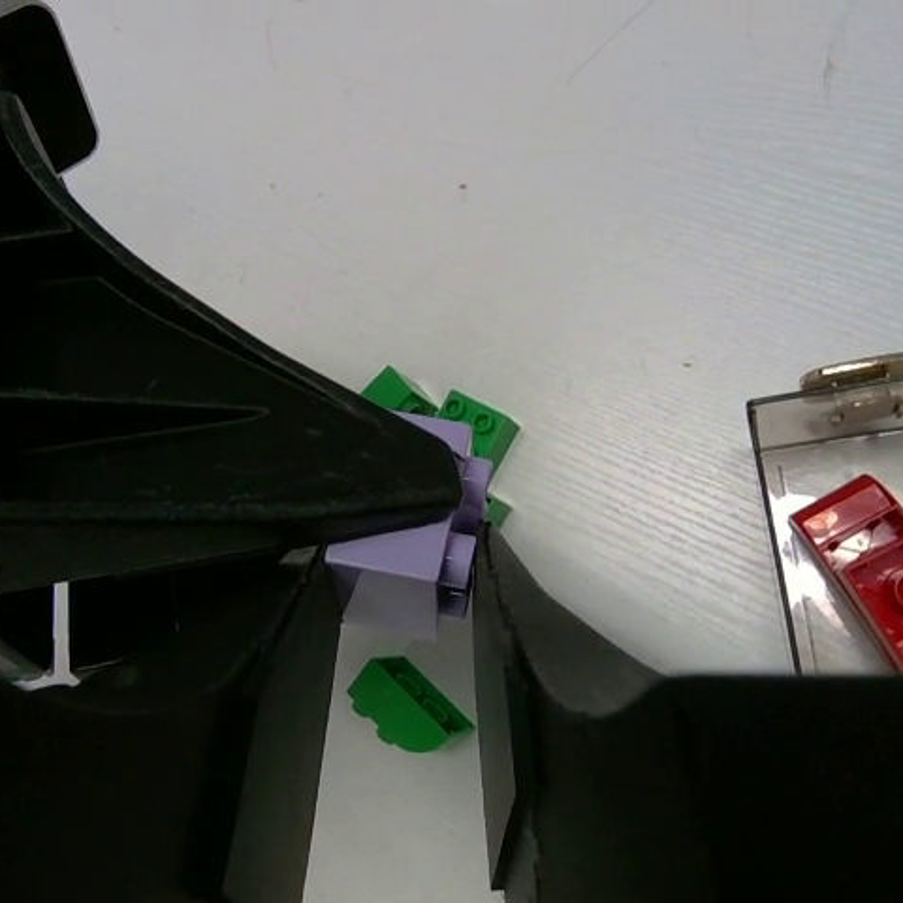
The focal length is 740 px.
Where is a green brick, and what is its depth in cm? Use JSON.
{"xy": [495, 431], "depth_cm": 32.7}
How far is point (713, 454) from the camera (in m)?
0.306
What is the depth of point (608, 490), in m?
0.321
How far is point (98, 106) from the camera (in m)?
0.522
